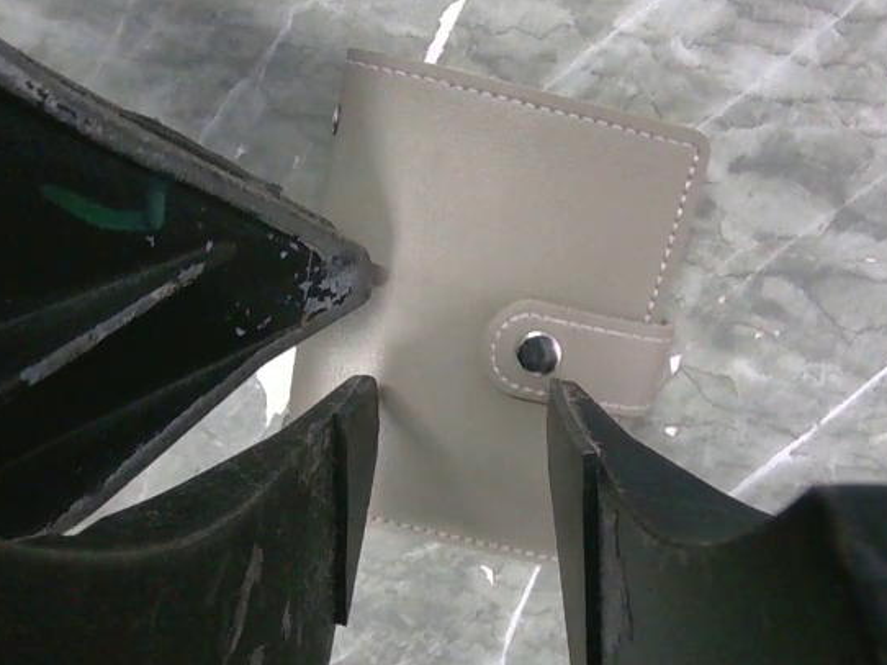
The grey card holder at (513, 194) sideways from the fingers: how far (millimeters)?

For the grey card holder at (513, 194): 11 mm to the right.

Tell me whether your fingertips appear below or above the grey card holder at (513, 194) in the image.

The fingertips appear below the grey card holder at (513, 194) in the image.

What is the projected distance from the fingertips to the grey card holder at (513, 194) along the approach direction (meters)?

Around 0.046 m to go.

